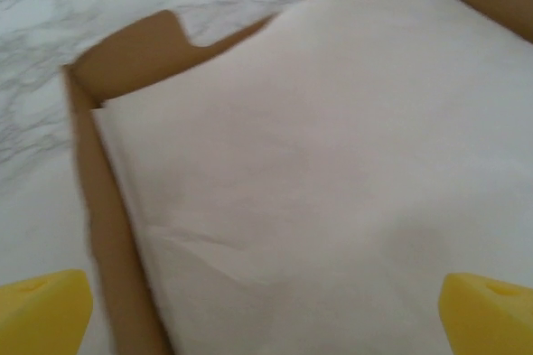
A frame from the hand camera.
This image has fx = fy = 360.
Could you estimate how far the brown cardboard tray @ <109, 231> is from the fingertips of the gripper? Use cm. Tell me briefly.
=> Distance from the claw tips to the brown cardboard tray @ <109, 231> is estimated at 7.1cm.
